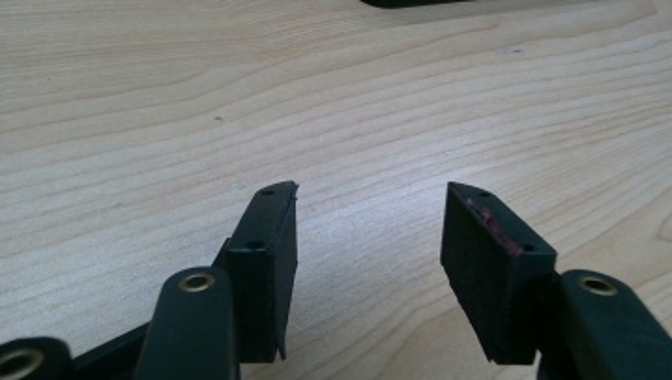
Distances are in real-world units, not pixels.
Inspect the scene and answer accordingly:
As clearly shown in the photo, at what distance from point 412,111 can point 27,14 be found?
0.528ft

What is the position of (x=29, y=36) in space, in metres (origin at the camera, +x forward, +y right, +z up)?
(0.155, -0.119, 0.059)

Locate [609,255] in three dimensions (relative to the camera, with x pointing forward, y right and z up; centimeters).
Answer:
(14.9, 10.0, -2.4)

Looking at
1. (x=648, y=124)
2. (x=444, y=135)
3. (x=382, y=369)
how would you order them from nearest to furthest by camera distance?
(x=382, y=369)
(x=444, y=135)
(x=648, y=124)

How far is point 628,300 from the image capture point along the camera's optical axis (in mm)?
63

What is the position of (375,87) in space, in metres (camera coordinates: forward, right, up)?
(0.175, 0.017, 0.044)

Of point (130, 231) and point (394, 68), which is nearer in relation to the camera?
point (130, 231)

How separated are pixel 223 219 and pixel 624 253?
145 mm

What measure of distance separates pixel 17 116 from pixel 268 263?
0.12m

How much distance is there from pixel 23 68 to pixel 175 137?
0.207 ft

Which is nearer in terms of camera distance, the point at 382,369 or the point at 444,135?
the point at 382,369

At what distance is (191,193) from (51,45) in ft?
0.29

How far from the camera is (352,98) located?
0.553ft

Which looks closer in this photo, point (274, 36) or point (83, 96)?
point (83, 96)

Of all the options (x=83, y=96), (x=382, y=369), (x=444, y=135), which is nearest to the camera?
(x=382, y=369)

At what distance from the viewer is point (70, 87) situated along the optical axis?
0.477 ft

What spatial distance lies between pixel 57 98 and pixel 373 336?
13.5cm

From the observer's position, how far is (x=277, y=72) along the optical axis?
16.9cm

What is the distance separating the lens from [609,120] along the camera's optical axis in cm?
19.2

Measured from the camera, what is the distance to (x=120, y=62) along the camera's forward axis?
0.16m

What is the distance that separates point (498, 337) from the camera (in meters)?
0.07

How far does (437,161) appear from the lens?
0.520ft

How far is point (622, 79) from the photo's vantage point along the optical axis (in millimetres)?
212
